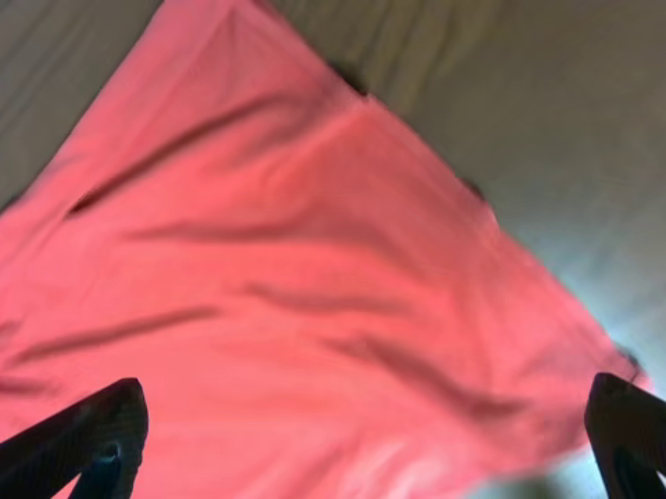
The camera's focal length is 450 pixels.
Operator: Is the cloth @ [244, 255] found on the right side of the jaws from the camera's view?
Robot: no
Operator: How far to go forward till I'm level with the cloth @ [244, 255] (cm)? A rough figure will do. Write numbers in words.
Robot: twenty-four centimetres
